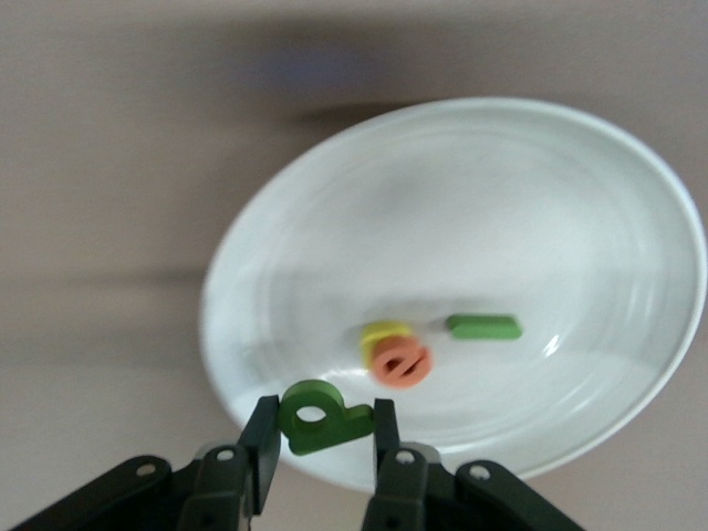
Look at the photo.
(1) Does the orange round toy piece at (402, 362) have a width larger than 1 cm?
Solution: yes
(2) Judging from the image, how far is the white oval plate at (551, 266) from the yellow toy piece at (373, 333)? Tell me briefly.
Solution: About 8.0 cm apart.
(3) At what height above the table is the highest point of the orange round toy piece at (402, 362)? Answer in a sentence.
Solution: Its top is 1.6 cm up.
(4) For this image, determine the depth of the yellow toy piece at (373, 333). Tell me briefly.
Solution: Maybe 18.9 cm.
